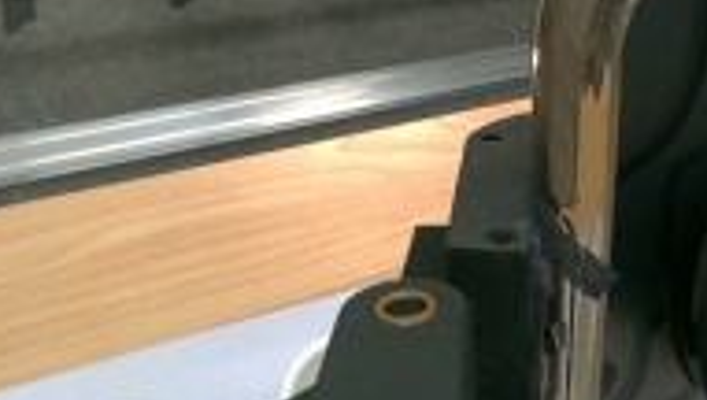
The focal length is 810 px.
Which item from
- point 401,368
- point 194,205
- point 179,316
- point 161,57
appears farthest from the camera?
point 161,57

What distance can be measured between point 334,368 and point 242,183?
0.35 meters

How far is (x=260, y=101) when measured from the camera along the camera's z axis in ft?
4.46

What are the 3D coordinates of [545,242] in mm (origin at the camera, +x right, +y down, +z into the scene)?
(20, 4, 81)

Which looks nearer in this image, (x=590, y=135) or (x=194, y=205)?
(x=590, y=135)

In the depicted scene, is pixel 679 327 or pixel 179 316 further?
pixel 179 316

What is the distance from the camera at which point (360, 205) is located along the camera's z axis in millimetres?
405

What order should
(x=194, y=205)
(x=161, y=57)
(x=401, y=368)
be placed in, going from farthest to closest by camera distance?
1. (x=161, y=57)
2. (x=194, y=205)
3. (x=401, y=368)

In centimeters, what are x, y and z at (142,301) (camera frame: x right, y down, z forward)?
(-8.6, 4.3, 36.9)

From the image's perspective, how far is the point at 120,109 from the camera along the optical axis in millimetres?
1386

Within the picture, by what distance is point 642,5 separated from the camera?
66 mm

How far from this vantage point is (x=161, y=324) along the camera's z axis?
362 mm

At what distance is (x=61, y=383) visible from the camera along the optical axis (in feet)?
1.08

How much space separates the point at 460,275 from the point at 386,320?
0.01 metres

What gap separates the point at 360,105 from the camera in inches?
53.68

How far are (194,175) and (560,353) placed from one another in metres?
0.35

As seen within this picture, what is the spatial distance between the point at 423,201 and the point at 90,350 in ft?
0.53

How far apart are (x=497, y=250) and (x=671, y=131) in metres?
0.02

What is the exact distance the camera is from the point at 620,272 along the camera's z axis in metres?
0.08

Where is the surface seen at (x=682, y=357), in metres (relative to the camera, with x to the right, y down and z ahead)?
(0.037, 0.018, 0.086)

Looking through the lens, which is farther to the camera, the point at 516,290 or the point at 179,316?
the point at 179,316

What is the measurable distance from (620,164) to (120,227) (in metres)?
0.34

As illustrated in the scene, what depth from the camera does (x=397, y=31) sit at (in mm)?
1529
